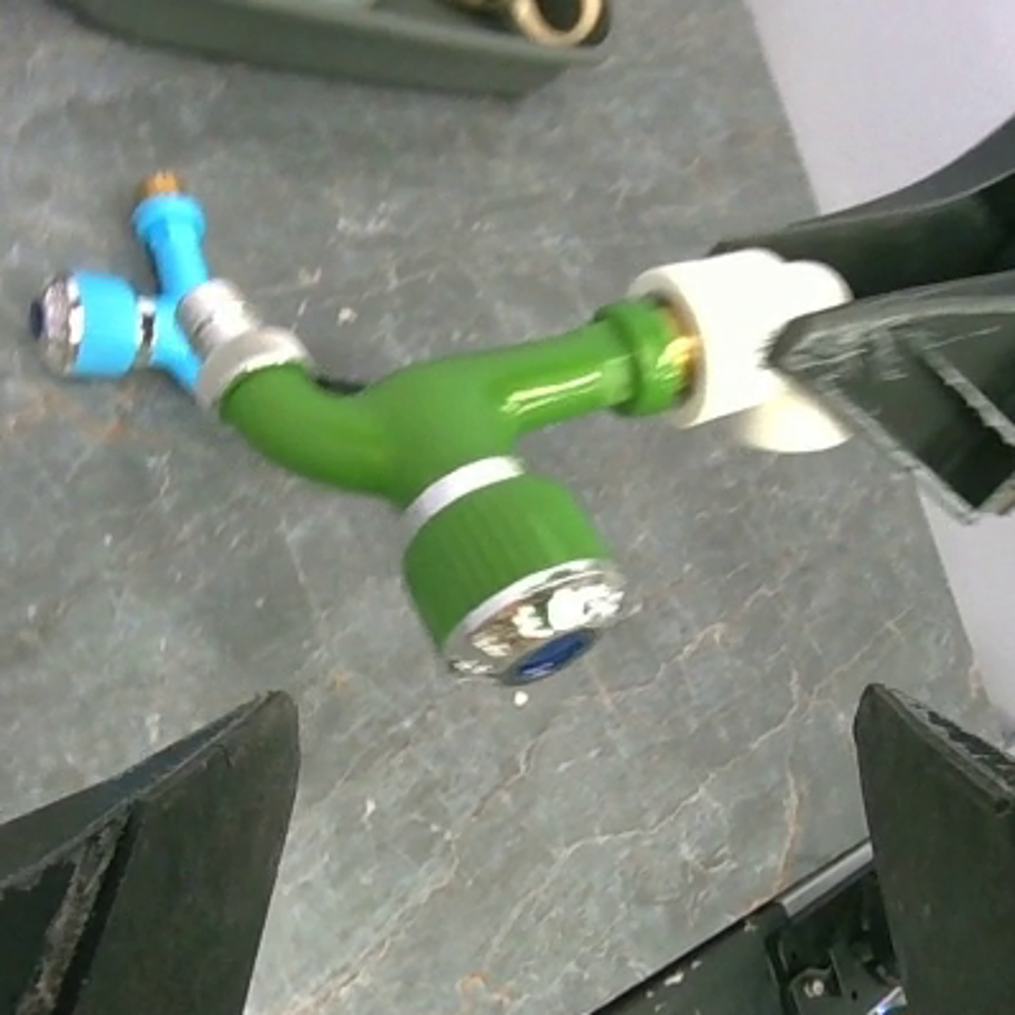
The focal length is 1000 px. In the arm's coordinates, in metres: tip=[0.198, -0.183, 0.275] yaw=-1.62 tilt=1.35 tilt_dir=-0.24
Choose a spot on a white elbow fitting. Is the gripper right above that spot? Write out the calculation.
White elbow fitting: at (740, 297)
Spot straight below the gripper: (70, 878)
Gap right in the image ≈ 0.052 m
Gap up in the image ≈ 0.107 m
Image right, in the arm's axes = (cos(yaw), sin(yaw)) = (cos(-1.62), sin(-1.62)) = (-0.049, -0.999)
Image up, in the arm's axes = (-sin(yaw), cos(yaw)) = (0.999, -0.049)
Move = gap right × image right + gap up × image up = 0.052 × (-0.049, -0.999) + 0.107 × (0.999, -0.049) = (0.104, -0.057) m
Target = tip + move = (0.198, -0.183) + (0.104, -0.057) = (0.302, -0.240) m
Distance to move = √(0.104² + (-0.057)²) = 0.119 m
Lined up (within 0.02 m)? 0.119 ≥ 0.02, so no
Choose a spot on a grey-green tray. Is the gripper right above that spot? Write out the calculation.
Grey-green tray: at (406, 39)
Spot straight below the gripper: (70, 878)
Gap right in the image ≈ 0.062 m
Gap up in the image ≈ 0.392 m
Image right, in the arm's axes = (cos(yaw), sin(yaw)) = (cos(-1.62), sin(-1.62)) = (-0.049, -0.999)
Image up, in the arm's axes = (-sin(yaw), cos(yaw)) = (0.999, -0.049)
Move = gap right × image right + gap up × image up = 0.062 × (-0.049, -0.999) + 0.392 × (0.999, -0.049) = (0.389, -0.081) m
Target = tip + move = (0.198, -0.183) + (0.389, -0.081) = (0.587, -0.264) m
Distance to move = √(0.389² + (-0.081)²) = 0.397 m
Lined up (within 0.02 m)? 0.397 ≥ 0.02, so no
